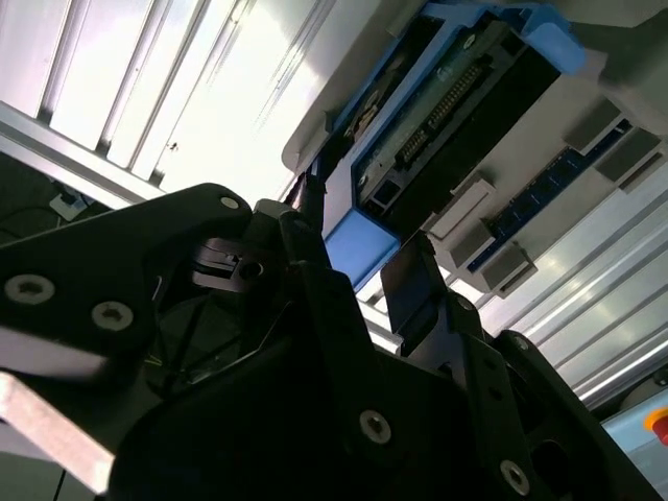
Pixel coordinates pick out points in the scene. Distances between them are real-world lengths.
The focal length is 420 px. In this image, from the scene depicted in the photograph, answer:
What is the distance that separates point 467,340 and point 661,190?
0.988 ft

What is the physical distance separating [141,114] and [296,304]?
24.6 cm

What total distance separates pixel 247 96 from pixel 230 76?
0.016 metres

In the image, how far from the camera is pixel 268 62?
259mm

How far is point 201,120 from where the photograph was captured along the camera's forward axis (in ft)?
0.915

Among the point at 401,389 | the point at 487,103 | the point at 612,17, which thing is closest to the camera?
the point at 401,389

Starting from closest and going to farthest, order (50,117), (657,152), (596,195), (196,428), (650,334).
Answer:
(196,428)
(657,152)
(50,117)
(596,195)
(650,334)

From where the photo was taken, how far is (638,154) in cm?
26.2

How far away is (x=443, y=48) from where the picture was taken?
5.75 inches

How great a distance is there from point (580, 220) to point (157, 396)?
1.102 feet

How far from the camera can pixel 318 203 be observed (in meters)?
0.139

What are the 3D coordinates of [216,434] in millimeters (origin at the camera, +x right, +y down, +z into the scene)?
(-17, 28, 62)

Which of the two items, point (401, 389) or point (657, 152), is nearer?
point (401, 389)

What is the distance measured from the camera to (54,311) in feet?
0.201

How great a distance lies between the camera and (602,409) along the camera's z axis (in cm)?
42.6

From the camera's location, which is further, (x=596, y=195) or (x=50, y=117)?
(x=596, y=195)

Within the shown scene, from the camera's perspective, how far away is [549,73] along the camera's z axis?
0.115m

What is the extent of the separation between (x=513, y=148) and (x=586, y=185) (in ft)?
0.217

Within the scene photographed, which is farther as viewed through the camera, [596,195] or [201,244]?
[596,195]

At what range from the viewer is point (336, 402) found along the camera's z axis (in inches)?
2.59

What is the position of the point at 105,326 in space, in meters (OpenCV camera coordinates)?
(-0.035, 0.012, 0.063)

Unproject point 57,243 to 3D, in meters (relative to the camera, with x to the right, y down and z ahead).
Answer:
(-0.049, -0.001, 0.073)

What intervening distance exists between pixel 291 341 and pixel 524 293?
32.3 cm
